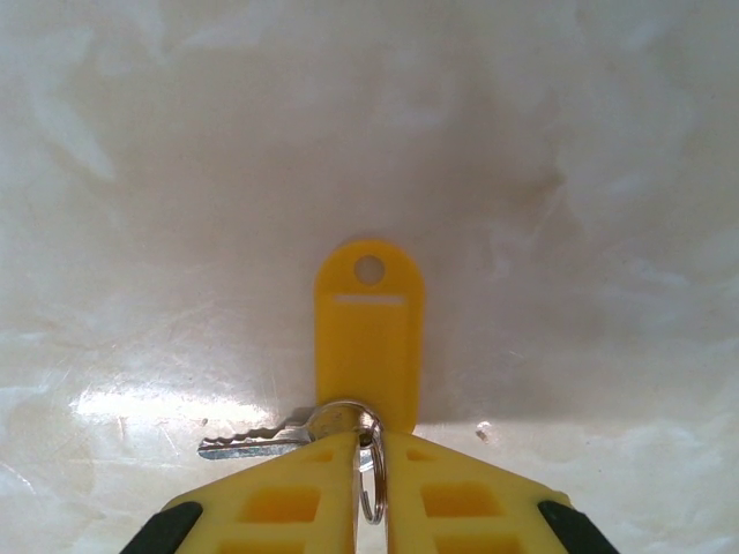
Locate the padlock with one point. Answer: No padlock visible
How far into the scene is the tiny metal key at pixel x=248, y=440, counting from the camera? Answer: 0.103 meters
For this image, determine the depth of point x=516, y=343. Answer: 0.097 meters
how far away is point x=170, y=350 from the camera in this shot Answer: 0.096 meters
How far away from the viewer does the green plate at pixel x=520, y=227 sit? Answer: No green plate in view
